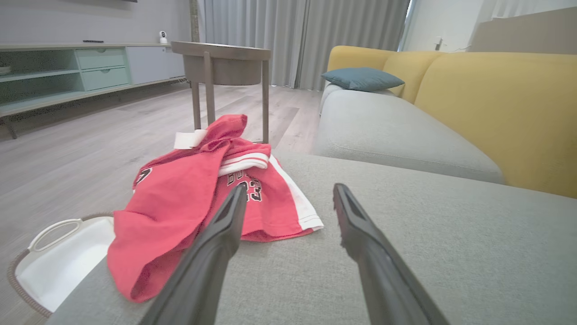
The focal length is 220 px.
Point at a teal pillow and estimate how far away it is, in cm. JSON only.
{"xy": [365, 79], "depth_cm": 162.5}
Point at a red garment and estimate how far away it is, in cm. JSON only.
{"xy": [185, 182], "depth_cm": 27.9}
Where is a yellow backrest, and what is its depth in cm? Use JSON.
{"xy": [499, 96], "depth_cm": 75.9}
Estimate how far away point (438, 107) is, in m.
1.182
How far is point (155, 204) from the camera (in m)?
0.284
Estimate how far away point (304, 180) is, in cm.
39.2
